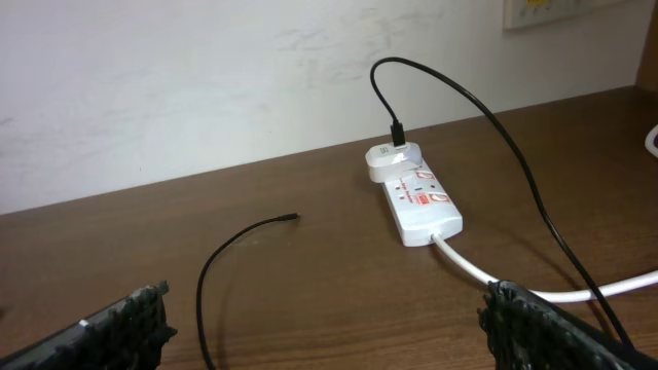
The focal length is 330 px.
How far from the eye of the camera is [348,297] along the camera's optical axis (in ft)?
1.005

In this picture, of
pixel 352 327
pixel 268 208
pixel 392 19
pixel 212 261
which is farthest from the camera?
pixel 392 19

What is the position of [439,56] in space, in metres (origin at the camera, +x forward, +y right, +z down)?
(0.550, 0.187, -0.212)

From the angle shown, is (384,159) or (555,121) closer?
(384,159)

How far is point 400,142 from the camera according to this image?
1.393 ft

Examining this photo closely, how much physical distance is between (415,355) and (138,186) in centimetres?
60.1

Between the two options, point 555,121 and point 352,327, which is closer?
point 352,327

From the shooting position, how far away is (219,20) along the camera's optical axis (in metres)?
0.511

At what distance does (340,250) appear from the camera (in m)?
0.365

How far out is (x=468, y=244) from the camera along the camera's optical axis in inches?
13.13

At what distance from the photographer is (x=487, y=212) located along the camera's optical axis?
1.213 ft

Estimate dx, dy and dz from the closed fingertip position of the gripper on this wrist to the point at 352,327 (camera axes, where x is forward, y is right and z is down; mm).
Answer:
(184, 22, 85)

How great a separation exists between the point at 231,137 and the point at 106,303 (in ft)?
1.087

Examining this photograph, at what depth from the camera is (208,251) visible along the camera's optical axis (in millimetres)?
415

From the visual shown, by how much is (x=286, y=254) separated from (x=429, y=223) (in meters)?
0.160

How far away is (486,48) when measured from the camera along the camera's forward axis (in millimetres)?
546

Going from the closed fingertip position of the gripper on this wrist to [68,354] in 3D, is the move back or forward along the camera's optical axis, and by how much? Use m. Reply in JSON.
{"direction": "back", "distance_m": 0.034}

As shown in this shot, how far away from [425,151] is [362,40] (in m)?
0.204

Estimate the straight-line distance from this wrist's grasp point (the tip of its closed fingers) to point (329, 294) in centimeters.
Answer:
23.0

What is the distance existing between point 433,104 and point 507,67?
0.439 feet

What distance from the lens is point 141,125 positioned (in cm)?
58.9

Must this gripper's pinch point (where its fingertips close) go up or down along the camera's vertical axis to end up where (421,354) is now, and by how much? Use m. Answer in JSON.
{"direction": "down", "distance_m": 0.092}

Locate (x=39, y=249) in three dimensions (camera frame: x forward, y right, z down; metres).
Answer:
(0.509, -0.442, 0.101)

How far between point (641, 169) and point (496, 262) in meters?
0.235

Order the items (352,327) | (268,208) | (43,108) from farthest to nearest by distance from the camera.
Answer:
(43,108) > (268,208) > (352,327)

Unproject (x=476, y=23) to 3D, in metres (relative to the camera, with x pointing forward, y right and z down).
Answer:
(0.527, 0.239, -0.256)
